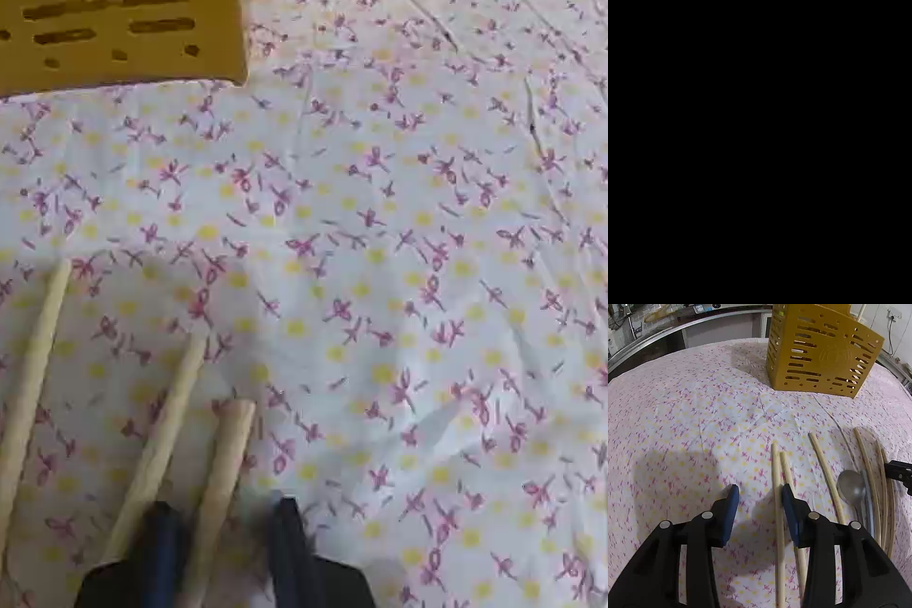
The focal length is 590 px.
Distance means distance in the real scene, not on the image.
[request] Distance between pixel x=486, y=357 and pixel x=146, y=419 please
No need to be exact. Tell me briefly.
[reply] Just about 8 cm.
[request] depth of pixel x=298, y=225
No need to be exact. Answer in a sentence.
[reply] It's roughly 15 cm from the lens.
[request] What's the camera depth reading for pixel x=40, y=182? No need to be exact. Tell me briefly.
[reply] Somewhere near 16 cm.
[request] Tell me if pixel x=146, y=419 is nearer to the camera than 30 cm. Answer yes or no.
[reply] Yes
